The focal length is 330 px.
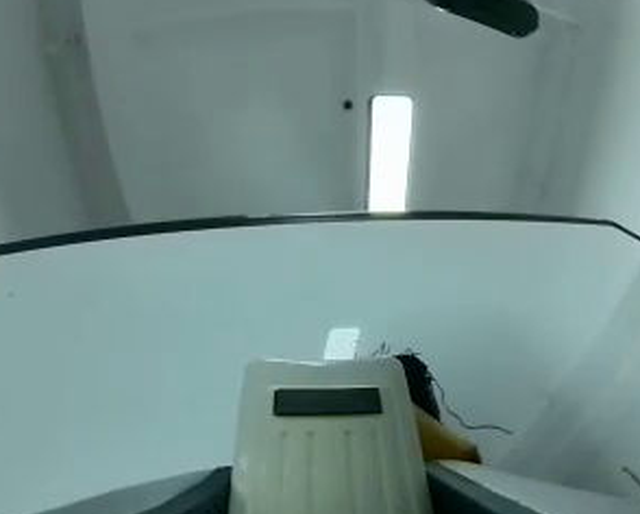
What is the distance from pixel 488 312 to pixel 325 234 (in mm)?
140

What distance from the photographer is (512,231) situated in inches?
12.86

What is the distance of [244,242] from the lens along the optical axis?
24.6cm

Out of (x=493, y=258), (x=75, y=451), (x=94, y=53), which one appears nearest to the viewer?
(x=75, y=451)

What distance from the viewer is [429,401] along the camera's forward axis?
10.0 centimetres

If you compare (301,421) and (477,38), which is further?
(477,38)

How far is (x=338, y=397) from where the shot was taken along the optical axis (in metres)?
0.077

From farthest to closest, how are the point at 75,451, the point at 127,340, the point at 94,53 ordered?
the point at 94,53 > the point at 127,340 > the point at 75,451

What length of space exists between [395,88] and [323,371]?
6.094ft

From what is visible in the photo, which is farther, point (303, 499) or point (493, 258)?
point (493, 258)

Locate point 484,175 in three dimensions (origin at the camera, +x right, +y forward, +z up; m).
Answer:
(1.015, 1.945, 0.534)

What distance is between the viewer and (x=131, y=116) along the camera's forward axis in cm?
145.7

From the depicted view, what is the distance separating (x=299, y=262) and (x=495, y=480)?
7.06 inches

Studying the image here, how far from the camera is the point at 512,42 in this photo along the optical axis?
5.156 feet

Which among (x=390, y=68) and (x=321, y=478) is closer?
(x=321, y=478)

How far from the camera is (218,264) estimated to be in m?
0.216

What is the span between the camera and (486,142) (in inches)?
72.87

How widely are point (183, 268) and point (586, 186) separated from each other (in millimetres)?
2424

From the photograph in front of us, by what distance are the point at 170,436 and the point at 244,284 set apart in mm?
107

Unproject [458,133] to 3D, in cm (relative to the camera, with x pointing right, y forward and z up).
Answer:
(78.1, 180.0, 72.3)

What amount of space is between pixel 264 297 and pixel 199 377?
66 millimetres

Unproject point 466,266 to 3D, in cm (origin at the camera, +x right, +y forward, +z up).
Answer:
(11.2, 23.9, -0.5)

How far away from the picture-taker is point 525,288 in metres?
0.217
